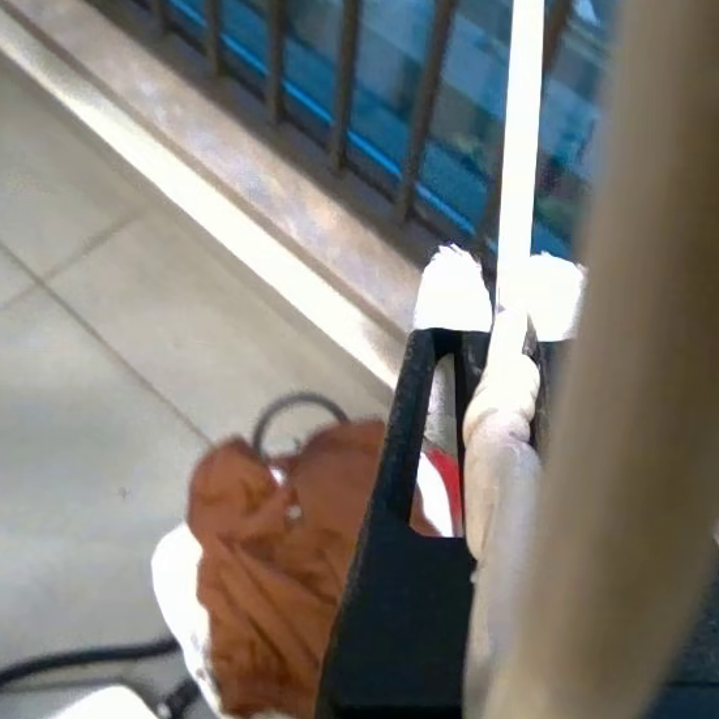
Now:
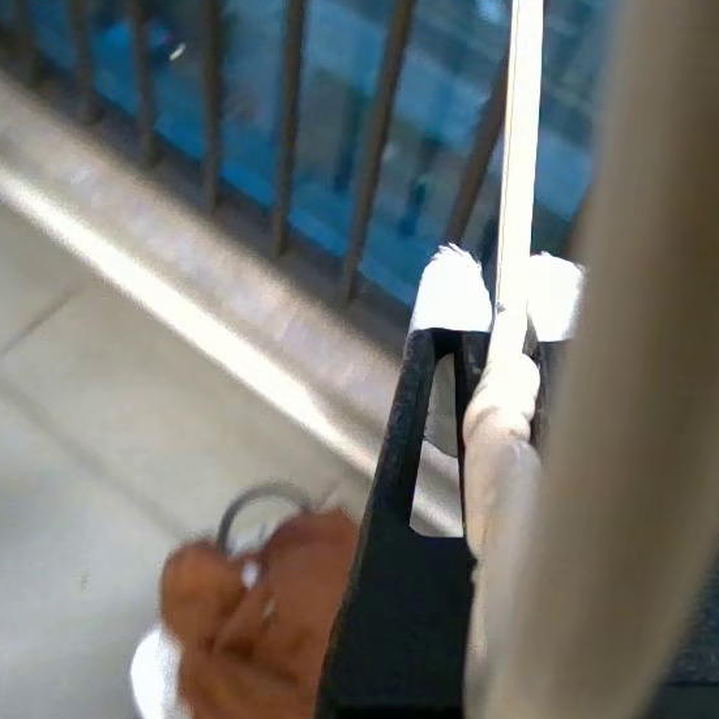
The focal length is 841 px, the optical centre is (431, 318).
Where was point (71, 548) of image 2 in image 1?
[112, 459]
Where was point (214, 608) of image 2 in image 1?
[241, 506]
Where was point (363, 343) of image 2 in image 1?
[412, 271]
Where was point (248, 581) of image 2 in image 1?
[277, 479]
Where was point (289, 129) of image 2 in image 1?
[352, 35]
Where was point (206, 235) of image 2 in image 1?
[266, 154]
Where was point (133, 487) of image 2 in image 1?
[178, 405]
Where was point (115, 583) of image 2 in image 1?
[153, 496]
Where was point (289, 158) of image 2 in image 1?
[351, 68]
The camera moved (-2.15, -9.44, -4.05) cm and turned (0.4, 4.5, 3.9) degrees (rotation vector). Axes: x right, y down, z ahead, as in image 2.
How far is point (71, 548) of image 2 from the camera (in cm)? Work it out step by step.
Same point in image 1: (112, 459)
Lens distortion: small
Corrected for the turn = (112, 459) rotated by (-0.4, -4.5, -3.9) degrees = (45, 494)
Parallax in y = 494 - 548 = -54 px
Pixels from centre = 494 - 318 = 176 px
Depth = (focal length * move down - pixels from centre * move ahead) / parallax = (841 * (-9.44) - 176 * (-4.05)) / (-54) = (-7939.04 - (-712.8)) / (-54) = -7226.24 / (-54) = 133.8 cm
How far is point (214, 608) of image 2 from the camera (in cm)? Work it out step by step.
Same point in image 1: (241, 506)
Lens distortion: small
Corrected for the turn = (241, 506) rotated by (-0.4, -4.5, -3.9) degrees = (184, 531)
Parallax in y = 531 - 608 = -77 px
Pixels from centre = 531 - 318 = 213 px
Depth = (focal length * move down - pixels from centre * move ahead) / parallax = (841 * (-9.44) - 213 * (-4.05)) / (-77) = (-7939.04 - (-862.65)) / (-77) = -7076.39 / (-77) = 91.9 cm
